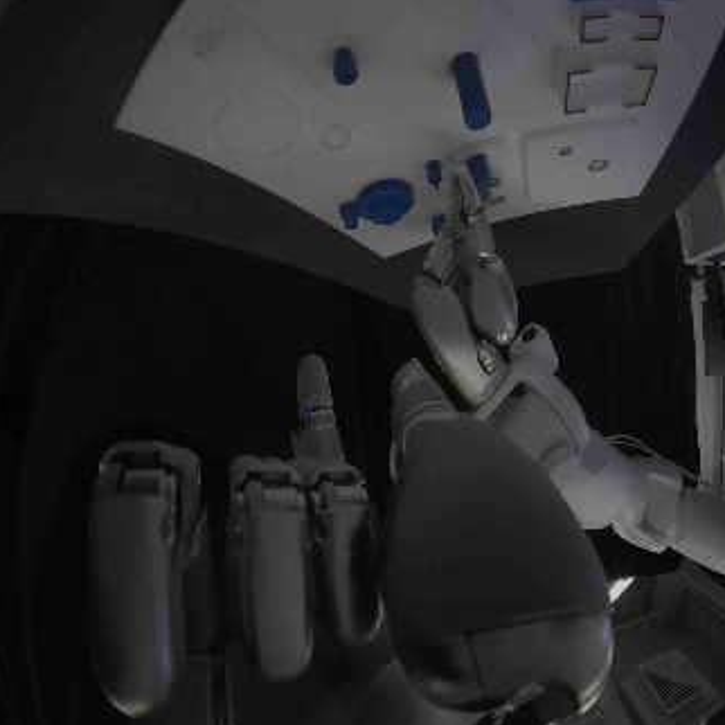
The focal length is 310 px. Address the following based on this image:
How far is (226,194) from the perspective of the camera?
10.72 inches

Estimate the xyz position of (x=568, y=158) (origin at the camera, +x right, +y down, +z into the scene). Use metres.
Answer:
(0.198, -0.172, 0.239)

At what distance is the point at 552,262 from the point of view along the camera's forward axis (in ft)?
1.836

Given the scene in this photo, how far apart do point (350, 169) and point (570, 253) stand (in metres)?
0.481

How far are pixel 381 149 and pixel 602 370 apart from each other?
135.5cm

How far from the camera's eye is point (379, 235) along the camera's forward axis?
1.366ft

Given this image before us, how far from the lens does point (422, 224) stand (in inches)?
15.58

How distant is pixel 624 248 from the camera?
1.499ft

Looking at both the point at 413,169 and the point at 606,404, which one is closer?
the point at 413,169

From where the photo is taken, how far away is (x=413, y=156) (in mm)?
264

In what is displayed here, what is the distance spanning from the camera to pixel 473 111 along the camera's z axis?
0.149 metres

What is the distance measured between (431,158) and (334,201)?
11.0 cm

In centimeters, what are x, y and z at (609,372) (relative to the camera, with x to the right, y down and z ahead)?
(110.2, -0.9, 108.6)

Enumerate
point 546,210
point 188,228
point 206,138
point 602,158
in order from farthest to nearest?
point 546,210, point 188,228, point 602,158, point 206,138

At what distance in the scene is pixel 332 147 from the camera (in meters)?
0.242

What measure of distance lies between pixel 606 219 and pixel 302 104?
444mm

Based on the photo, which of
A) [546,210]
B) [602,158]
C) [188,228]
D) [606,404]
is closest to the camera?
[602,158]

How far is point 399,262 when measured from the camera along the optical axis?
0.520 m

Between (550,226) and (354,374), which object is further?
(354,374)

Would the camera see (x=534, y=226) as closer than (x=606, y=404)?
Yes

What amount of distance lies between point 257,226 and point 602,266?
0.717 meters

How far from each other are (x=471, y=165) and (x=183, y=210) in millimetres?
282

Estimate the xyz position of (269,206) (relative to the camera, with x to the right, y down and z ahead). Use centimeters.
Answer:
(-9.9, -13.6, 30.7)
